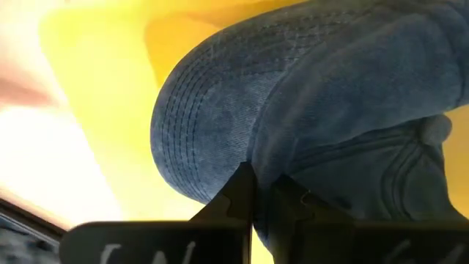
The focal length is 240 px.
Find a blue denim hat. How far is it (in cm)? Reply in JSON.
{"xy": [311, 94], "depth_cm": 9.2}
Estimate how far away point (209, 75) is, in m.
0.12
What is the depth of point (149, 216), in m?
0.31
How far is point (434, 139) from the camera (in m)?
0.11
